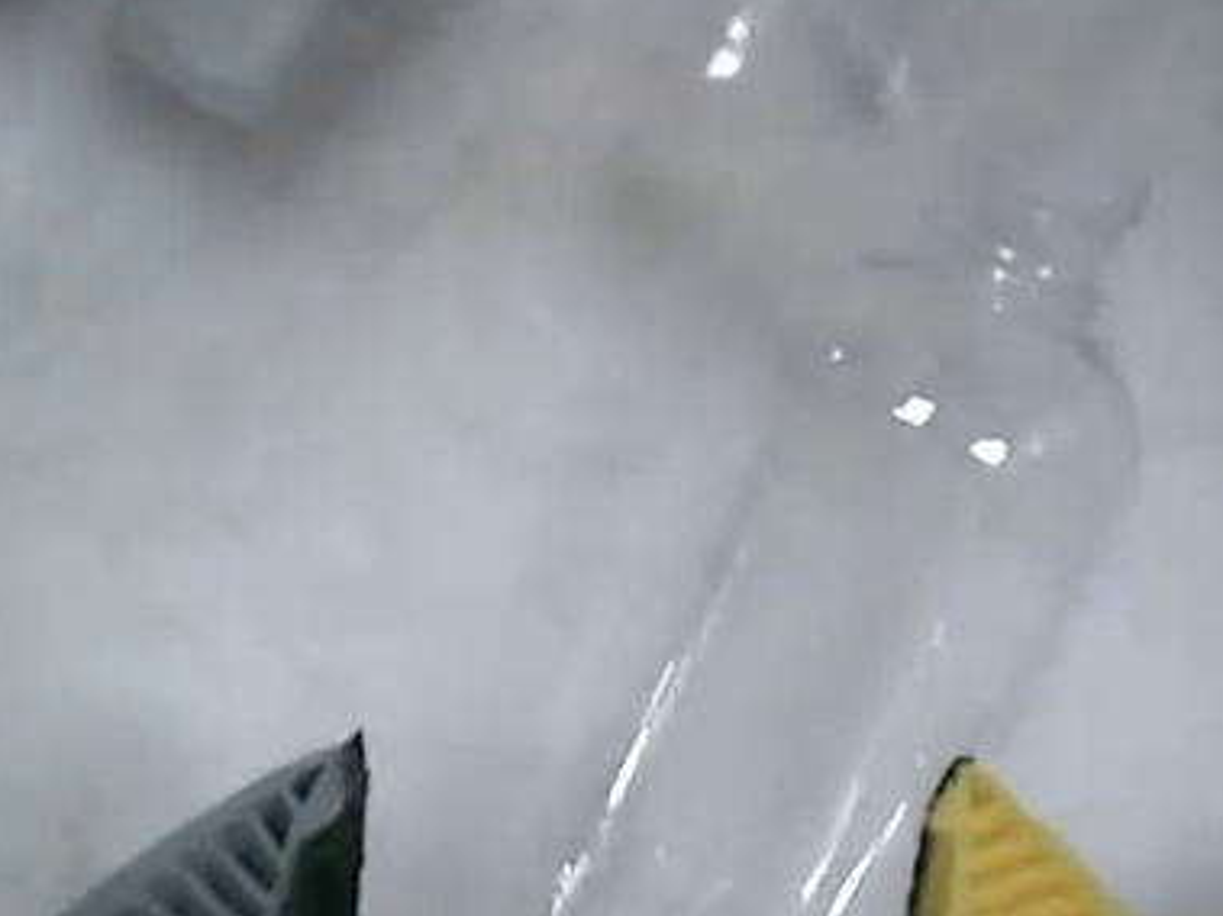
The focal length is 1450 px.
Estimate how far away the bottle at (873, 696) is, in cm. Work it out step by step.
Actual size ≈ 3.9 cm
Opposite edges: (701, 610), (978, 749)
Size in the image = √((978 − 701)² + (749 − 610)²) = 310 px
Depth = focal length × actual size ÷ size in the image = 1450 × 3.9 ÷ 310 = 18.2 cm
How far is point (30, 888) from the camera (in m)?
0.21
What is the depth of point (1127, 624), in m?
0.17
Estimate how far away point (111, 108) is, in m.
0.17
